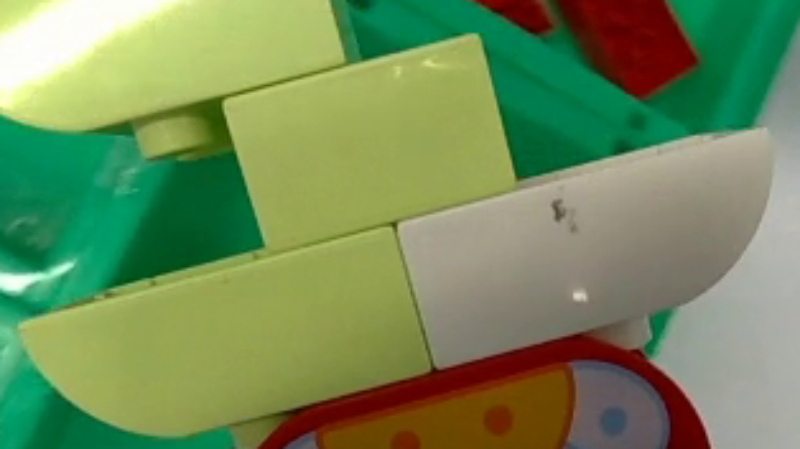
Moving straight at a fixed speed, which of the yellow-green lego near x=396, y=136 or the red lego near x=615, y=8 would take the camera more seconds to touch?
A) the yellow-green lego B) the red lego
B)
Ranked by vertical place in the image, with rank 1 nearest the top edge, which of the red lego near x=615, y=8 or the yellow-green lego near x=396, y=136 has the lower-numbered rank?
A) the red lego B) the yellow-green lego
A)
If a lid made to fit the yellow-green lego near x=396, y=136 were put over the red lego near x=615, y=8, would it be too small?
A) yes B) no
A)
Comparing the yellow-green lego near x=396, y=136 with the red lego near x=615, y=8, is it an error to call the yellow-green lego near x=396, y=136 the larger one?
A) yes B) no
A)
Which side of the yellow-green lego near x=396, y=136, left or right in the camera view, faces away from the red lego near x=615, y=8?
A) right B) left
B)
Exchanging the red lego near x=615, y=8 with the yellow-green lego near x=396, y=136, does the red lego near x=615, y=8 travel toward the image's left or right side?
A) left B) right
A)
